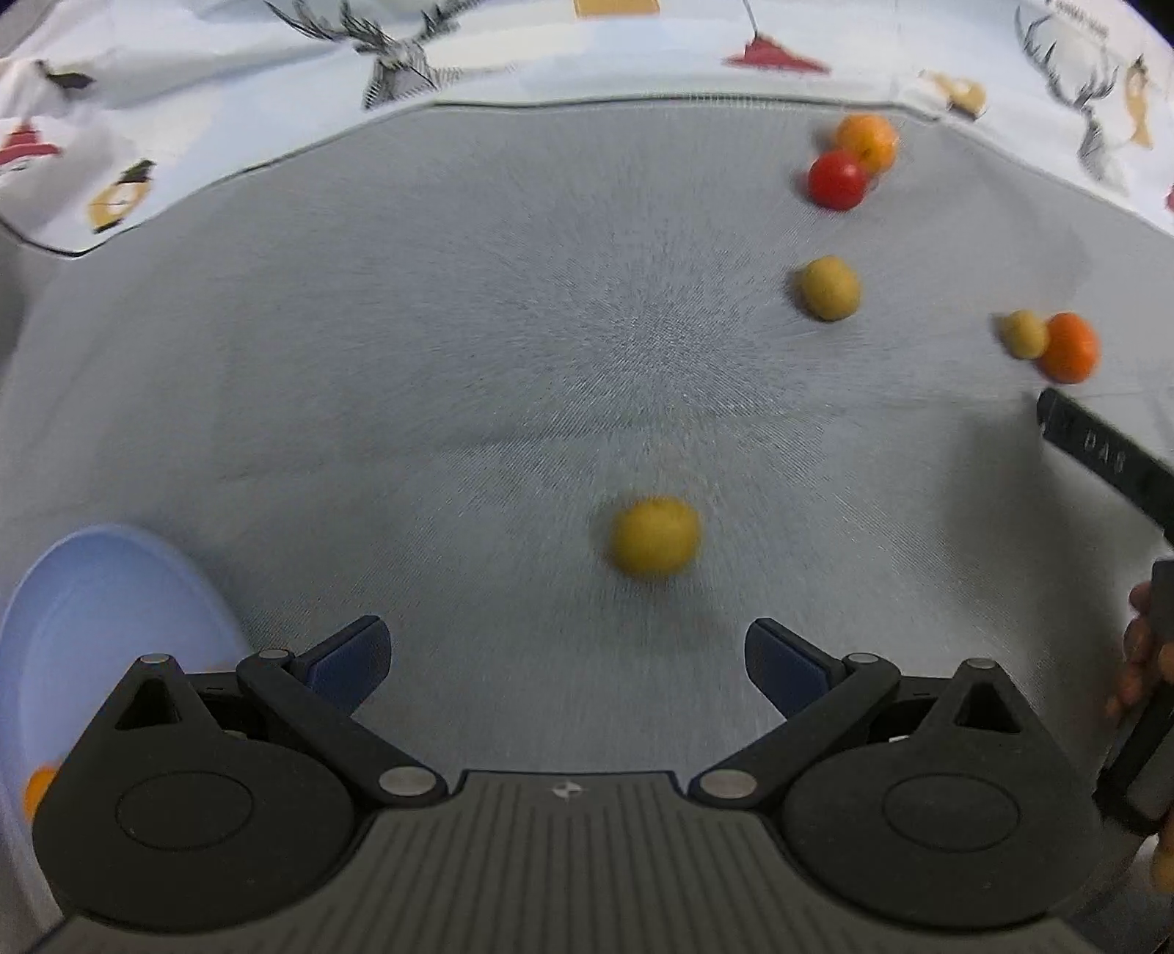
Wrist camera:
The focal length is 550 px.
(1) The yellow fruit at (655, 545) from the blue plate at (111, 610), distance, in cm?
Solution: Roughly 21.5 cm
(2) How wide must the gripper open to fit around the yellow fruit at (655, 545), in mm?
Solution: Roughly 29 mm
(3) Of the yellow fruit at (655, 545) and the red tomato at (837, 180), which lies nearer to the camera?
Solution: The yellow fruit
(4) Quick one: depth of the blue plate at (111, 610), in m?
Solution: Roughly 0.159 m
